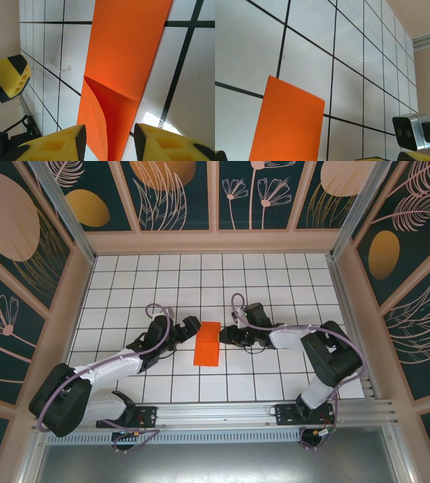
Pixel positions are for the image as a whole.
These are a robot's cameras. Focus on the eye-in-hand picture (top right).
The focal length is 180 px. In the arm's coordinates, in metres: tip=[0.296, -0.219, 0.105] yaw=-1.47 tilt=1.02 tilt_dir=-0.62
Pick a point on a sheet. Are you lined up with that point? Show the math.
Sheet: at (288, 130)
Spot straight below the gripper: (234, 149)
Gap right in the picture ≈ 0.061 m
Gap up in the picture ≈ 0.020 m
Picture right, in the arm's axes = (cos(yaw), sin(yaw)) = (cos(-1.47), sin(-1.47)) = (0.101, -0.995)
Picture up, in the arm's axes = (-sin(yaw), cos(yaw)) = (0.995, 0.101)
Move = gap right × picture right + gap up × picture up = 0.061 × (0.101, -0.995) + 0.020 × (0.995, 0.101) = (0.026, -0.059) m
New position = tip + move = (0.296, -0.219) + (0.026, -0.059) = (0.322, -0.278) m
Distance to move = √(0.026² + (-0.059)²) = 0.064 m
Lined up (within 0.02 m)? 0.064 ≥ 0.02, so no
